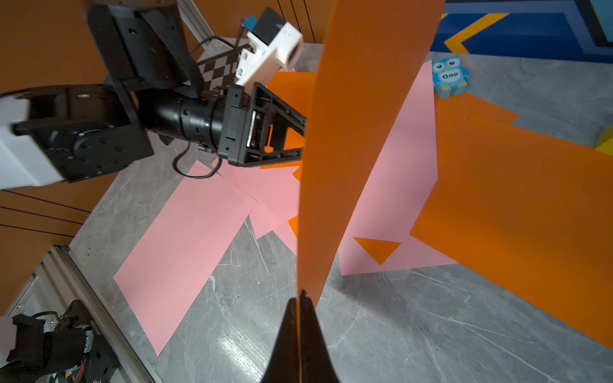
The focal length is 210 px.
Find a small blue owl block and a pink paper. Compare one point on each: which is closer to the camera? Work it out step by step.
Small blue owl block: pixel (450, 75), depth ≈ 36.6 cm
Pink paper: pixel (162, 275), depth ≈ 42.8 cm
Comparison: 36.6 < 42.8
Closer: small blue owl block
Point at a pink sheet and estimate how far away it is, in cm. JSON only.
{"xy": [271, 185], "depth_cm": 42.3}
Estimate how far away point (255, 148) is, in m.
0.188
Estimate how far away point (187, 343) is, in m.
0.362
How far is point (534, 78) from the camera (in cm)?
33.8
